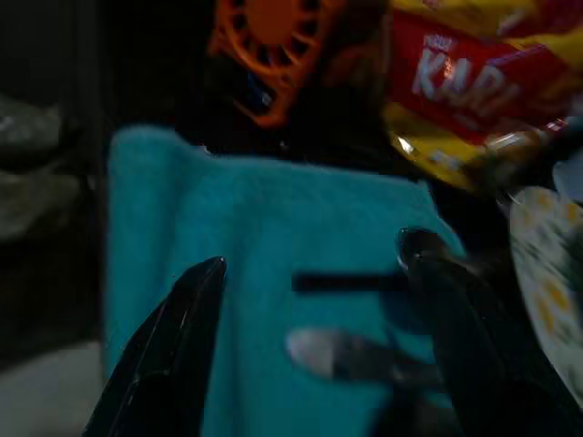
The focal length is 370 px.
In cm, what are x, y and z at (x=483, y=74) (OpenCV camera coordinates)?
(11.8, -8.6, 22.7)

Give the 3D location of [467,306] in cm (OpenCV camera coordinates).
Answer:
(3.9, 2.1, 8.1)

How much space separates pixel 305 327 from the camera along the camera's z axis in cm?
13.8

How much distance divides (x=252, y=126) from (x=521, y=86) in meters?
0.167

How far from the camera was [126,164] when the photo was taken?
0.149m

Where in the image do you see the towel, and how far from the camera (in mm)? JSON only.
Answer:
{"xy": [229, 228], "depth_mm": 153}

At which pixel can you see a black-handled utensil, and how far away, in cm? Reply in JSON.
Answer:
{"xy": [346, 283], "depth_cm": 16.0}

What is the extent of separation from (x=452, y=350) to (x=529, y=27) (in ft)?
0.726

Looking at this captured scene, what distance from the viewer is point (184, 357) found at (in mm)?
74

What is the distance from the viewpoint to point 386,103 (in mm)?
265

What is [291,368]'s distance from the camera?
0.126m

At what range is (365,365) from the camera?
13.3cm

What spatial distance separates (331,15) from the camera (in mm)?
170

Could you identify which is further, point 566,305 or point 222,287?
point 566,305

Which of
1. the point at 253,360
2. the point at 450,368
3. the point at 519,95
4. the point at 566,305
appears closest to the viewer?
the point at 450,368

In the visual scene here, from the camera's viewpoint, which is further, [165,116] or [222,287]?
[165,116]

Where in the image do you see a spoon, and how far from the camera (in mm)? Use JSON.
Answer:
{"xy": [337, 356], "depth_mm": 131}

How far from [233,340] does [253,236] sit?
4.5cm

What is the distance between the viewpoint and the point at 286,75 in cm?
19.1

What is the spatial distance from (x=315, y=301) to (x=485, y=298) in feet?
0.248
